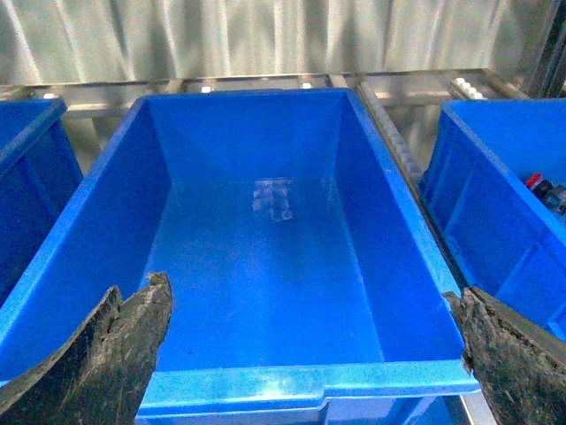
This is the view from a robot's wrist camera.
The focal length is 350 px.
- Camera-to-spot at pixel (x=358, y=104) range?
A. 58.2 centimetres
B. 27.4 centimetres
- A
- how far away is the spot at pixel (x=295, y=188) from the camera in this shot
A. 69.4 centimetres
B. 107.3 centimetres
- A
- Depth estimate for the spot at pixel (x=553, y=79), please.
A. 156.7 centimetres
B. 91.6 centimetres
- B
